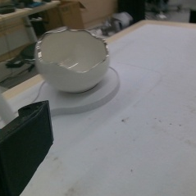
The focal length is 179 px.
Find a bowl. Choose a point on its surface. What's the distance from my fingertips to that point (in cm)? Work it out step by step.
Where the fingertips would meet: at (134, 110), depth ≈ 11.4 cm
Bowl: at (71, 59), depth ≈ 38.2 cm
Forward = object depth - fingertip depth = 38.2 - 11.4 = 26.8 cm
Right of the fingertips ≈ -11.1 cm
Down from the fingertips ≈ -9.1 cm
Total distance = √(forward² + right² + down²) = √(26.8² + (-11.1)² + (-9.1)²) = 30.4 cm
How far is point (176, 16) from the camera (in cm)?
305.3
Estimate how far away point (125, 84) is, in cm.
37.5
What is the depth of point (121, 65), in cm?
44.9
